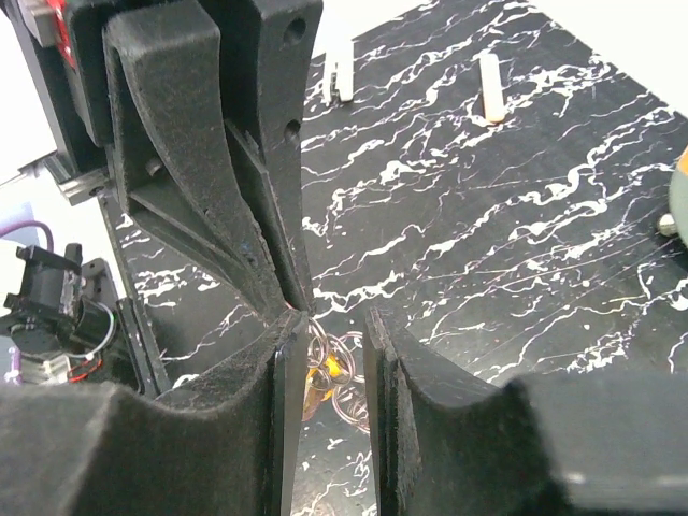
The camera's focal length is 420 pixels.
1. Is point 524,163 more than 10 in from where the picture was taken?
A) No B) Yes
B)
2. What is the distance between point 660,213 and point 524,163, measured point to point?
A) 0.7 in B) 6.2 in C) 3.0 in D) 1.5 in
B)
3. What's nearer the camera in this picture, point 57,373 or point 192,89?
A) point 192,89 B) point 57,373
A)
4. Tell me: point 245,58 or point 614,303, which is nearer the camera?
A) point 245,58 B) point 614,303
A)
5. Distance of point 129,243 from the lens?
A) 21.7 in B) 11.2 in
A)
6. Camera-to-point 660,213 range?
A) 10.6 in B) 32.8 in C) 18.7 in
C)
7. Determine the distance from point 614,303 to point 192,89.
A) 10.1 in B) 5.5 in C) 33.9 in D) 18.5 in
D)
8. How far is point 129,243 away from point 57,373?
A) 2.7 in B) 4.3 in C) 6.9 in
C)
